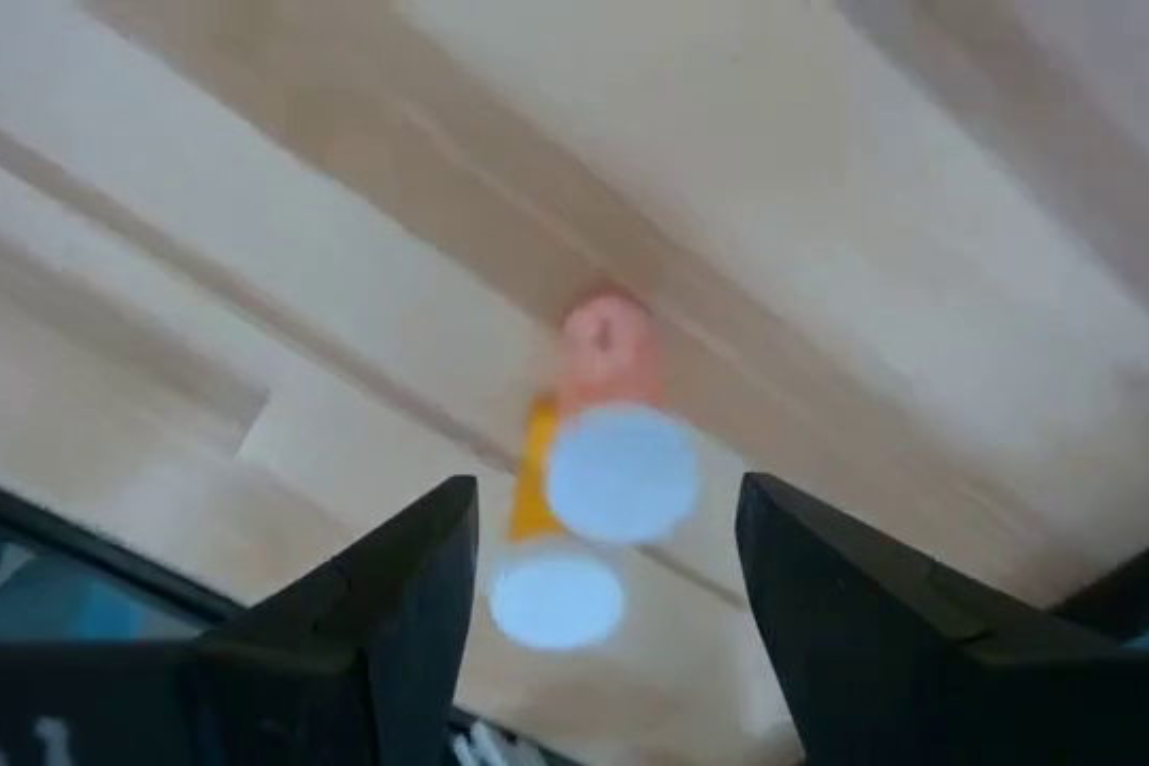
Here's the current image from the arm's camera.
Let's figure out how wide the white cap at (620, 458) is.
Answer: About 2.9 cm
